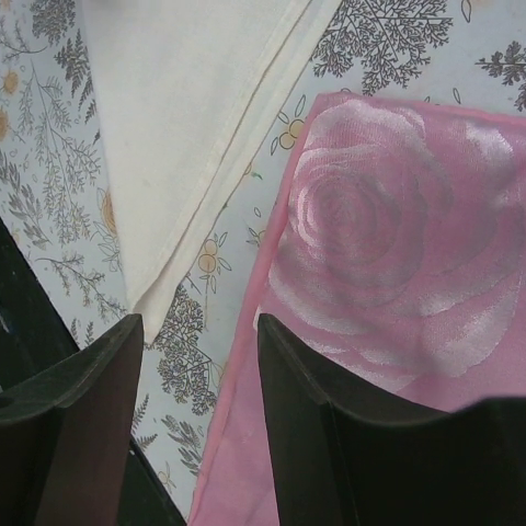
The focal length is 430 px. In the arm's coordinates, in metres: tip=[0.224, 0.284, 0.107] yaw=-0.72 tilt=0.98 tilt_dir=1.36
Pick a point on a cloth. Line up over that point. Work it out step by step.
Cloth: pixel (406, 260)
Spot straight below the gripper: (295, 299)
Gap right in the picture ~ 0.050 m
Gap up in the picture ~ 0.021 m
Picture right, in the arm's axes = (cos(yaw), sin(yaw)) = (cos(-0.72), sin(-0.72)) = (0.752, -0.659)
Picture up, in the arm's axes = (-sin(yaw), cos(yaw)) = (0.659, 0.752)
Move = gap right * picture right + gap up * picture up = 0.050 * (0.752, -0.659) + 0.021 * (0.659, 0.752) = (0.051, -0.017) m
New position = tip + move = (0.224, 0.284) + (0.051, -0.017) = (0.275, 0.267) m
Distance to move = sqrt(0.051**2 + (-0.017)**2) = 0.054 m
Lined up before the move (within 0.02 m)? 0.054 >= 0.02, so no
